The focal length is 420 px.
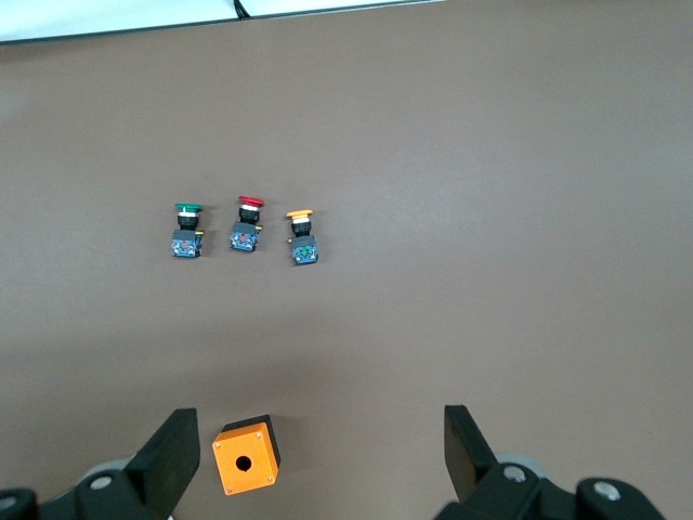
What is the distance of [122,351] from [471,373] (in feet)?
1.764

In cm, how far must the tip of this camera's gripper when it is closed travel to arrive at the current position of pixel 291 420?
52.2

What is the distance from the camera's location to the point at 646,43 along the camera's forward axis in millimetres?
633

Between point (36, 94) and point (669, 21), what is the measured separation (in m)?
0.966

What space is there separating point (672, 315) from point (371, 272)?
474 mm

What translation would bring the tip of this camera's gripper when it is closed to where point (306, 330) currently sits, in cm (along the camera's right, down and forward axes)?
(-5.4, 4.6, 47.8)

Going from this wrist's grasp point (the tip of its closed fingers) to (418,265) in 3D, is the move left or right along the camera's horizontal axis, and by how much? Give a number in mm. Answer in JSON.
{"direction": "right", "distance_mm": 117}

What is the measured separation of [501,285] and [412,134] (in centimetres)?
26.8

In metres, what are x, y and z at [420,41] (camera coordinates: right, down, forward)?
(0.108, -0.333, 0.630)

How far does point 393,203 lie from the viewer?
2.094 ft

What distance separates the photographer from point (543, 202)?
2.098 feet

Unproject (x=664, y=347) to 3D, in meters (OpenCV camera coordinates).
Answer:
(0.492, 0.133, 0.647)

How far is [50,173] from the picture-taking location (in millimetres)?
631

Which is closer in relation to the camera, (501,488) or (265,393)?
(501,488)

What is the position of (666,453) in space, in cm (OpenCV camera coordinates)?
(49.8, 30.1, 65.2)

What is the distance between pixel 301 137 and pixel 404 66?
0.619 ft

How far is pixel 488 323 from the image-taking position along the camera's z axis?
0.644 meters

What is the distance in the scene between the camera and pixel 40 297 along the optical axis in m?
0.635

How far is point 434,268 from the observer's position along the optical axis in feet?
2.104

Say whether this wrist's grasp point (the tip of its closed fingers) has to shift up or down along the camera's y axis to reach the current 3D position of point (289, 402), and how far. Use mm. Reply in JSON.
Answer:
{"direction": "down", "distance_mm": 157}

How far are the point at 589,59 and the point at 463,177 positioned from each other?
0.264 m

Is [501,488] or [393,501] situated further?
[393,501]

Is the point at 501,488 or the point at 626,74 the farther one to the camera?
the point at 626,74

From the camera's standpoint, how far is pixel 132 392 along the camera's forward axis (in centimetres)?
64.1

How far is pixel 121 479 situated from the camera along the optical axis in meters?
0.106
